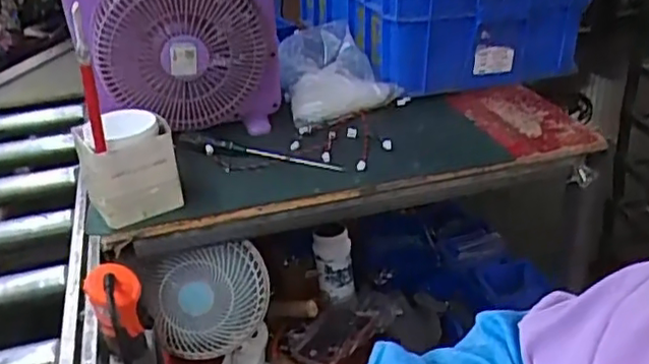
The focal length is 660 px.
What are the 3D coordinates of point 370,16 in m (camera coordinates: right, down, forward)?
(0.080, -0.284, 1.128)

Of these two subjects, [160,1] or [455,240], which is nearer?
[160,1]

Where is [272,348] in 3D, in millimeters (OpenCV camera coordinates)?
(-92, 291, 1149)

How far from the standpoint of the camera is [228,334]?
1.010 metres

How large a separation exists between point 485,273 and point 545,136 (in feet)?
1.125

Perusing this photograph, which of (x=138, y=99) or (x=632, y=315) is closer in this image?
(x=632, y=315)

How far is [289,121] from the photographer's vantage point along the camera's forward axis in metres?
1.073

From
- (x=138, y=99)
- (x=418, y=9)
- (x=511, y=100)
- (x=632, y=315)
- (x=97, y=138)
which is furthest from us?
(x=511, y=100)

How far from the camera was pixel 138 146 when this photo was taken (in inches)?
31.43

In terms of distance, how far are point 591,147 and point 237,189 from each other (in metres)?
0.552

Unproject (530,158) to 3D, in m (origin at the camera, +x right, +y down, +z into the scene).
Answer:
(0.314, -0.036, 1.001)

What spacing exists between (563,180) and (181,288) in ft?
1.999

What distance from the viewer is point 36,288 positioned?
2.704 feet

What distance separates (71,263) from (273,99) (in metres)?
0.411

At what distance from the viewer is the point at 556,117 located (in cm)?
110.2

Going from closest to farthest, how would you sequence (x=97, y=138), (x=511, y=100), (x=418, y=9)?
(x=97, y=138) < (x=418, y=9) < (x=511, y=100)

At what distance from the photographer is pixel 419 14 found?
1.037 metres

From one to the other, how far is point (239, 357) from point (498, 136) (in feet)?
1.840

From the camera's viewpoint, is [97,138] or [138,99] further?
[138,99]

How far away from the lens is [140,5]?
2.786 ft

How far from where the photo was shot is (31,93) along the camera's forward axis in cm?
124.1

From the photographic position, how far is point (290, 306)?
111.4cm

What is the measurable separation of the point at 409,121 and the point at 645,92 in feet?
2.493
